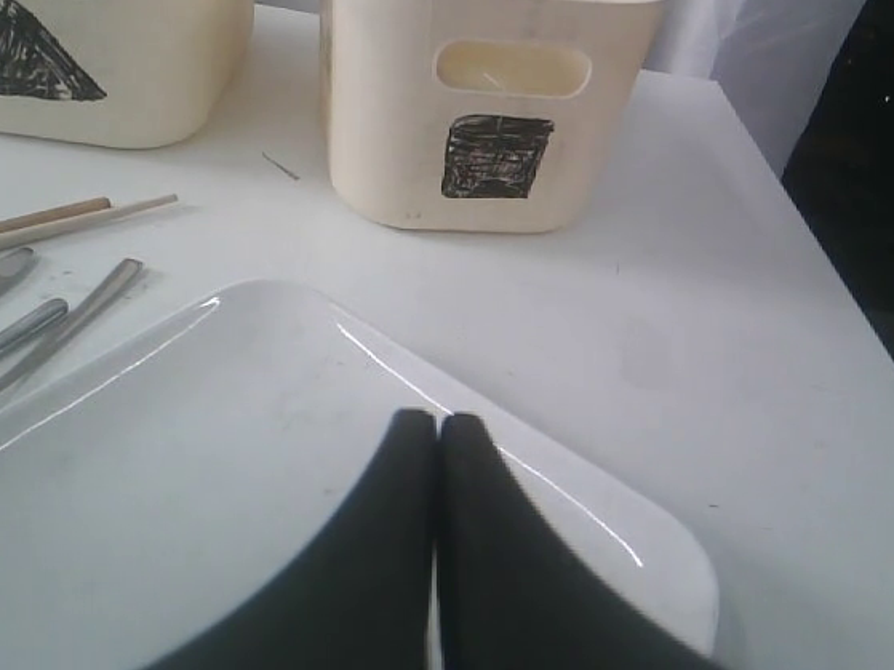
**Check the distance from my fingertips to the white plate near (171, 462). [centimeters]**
Roughly 19.6 cm

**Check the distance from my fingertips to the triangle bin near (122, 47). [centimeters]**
Roughly 34.6 cm

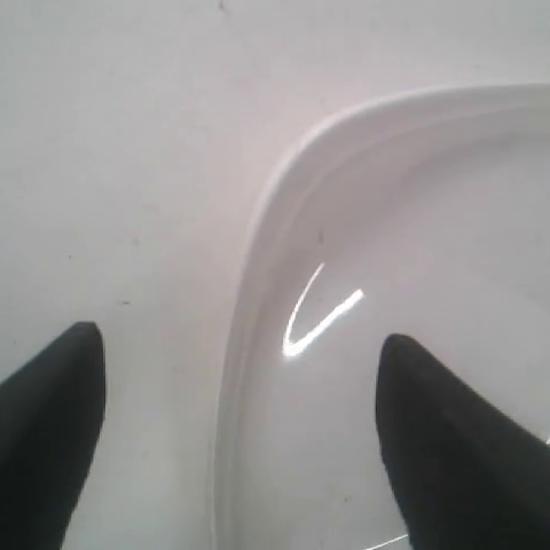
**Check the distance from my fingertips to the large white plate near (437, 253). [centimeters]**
Roughly 12.9 cm

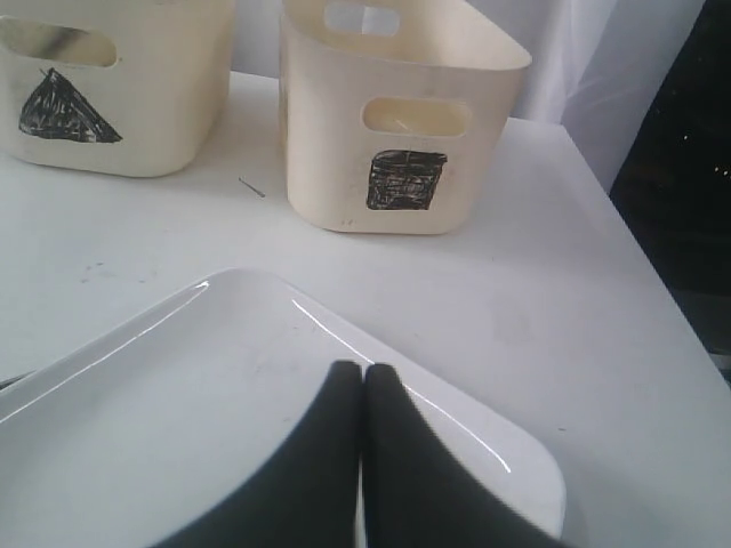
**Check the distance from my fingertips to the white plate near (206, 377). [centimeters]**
Roughly 20.1 cm

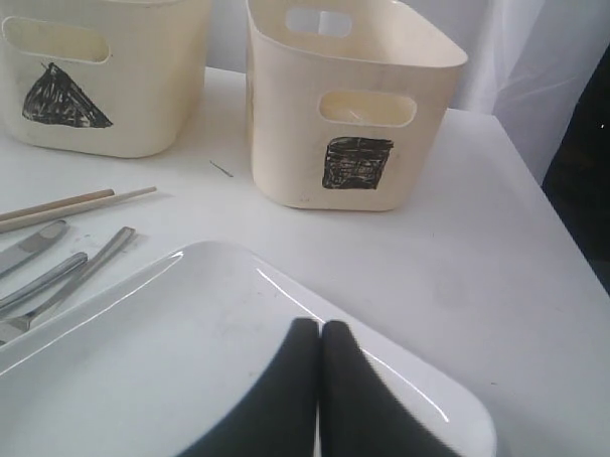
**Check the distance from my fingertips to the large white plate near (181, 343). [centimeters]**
Roughly 19.8 cm

